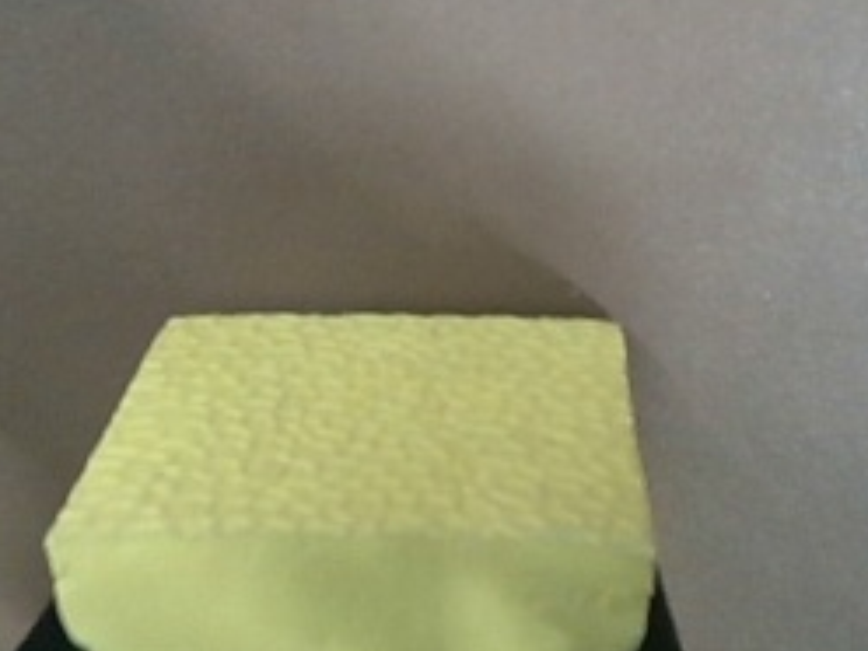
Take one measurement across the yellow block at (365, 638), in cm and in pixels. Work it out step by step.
Actual size ≈ 5.4 cm
Opposite edges: (75, 638), (638, 638)
Size in pixels = 638 - 75 = 563 px
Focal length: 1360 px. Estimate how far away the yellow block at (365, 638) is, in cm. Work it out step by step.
Distance = focal length * actual size / size in pixels = 1360 * 5.4 / 563 = 13.0 cm
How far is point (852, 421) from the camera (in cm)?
18.1
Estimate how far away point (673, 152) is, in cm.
17.6
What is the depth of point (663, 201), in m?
0.177
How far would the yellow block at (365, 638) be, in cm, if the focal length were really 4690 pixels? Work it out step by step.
Distance = focal length * actual size / size in pixels = 4690 * 5.4 / 563 = 45.0 cm
